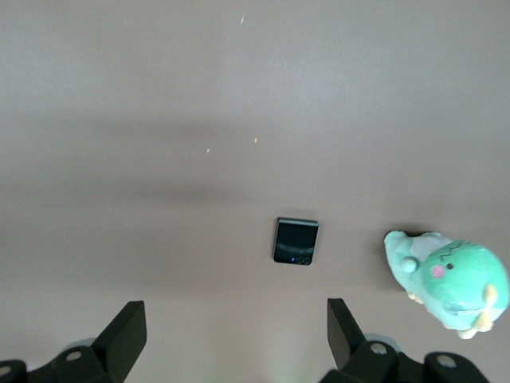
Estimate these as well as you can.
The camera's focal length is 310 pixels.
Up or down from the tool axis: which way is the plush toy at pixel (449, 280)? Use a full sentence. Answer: To aim directly at the plush toy at pixel (449, 280), the end effector must shift, in its own frame, down.
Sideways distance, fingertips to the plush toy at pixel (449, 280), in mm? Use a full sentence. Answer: Seen from the wrist camera, the plush toy at pixel (449, 280) is offset from the fingertips by 270 mm right.
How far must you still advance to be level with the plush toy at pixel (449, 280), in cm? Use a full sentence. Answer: Along where the gripper points, the separation between its tips and the plush toy at pixel (449, 280) is 23.2 cm.
